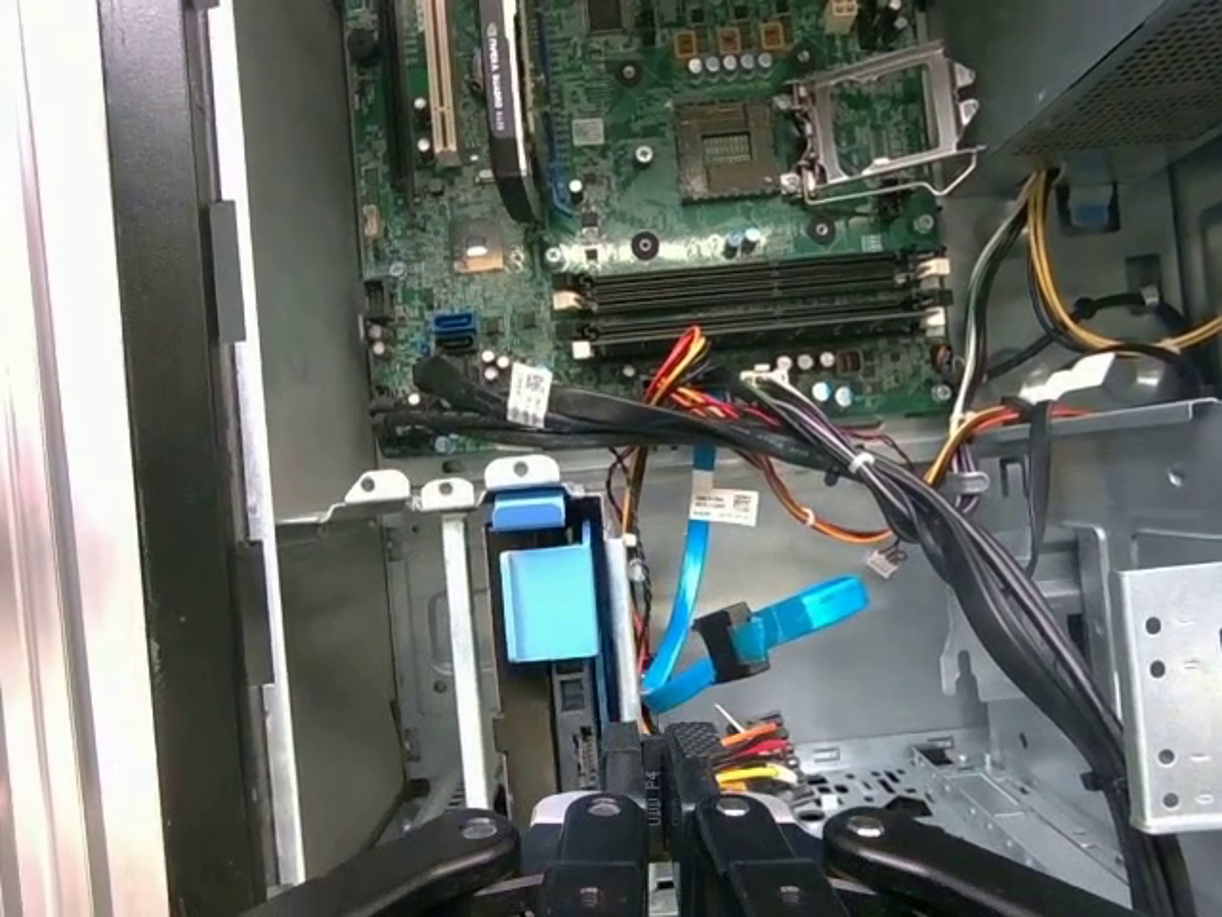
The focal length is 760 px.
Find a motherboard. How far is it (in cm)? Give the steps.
Location: (596, 176)
Opposite edges: (359, 210), (938, 210)
Size in pixels = 938 - 359 = 579 px
True size: about 24.2 cm
Distance from the camera = focal length * true size / size in pixels = 760 * 24.2 / 579 = 31.8 cm
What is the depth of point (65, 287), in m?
0.338
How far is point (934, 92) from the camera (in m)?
0.295
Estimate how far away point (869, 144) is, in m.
0.316
